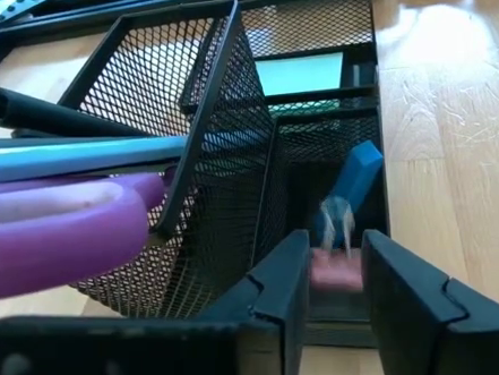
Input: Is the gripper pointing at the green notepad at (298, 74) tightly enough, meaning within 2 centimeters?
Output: no
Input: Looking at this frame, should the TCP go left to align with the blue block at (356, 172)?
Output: no
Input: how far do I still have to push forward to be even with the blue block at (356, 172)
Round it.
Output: 6 centimeters
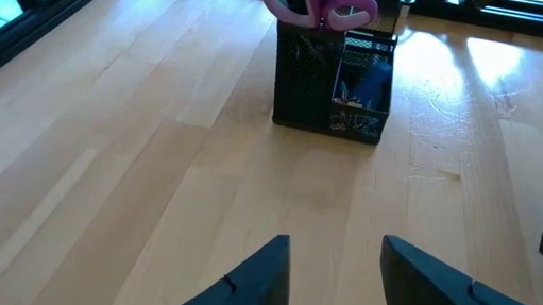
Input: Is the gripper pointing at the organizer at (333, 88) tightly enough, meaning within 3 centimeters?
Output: no
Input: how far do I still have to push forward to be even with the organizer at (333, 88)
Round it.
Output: 20 centimeters
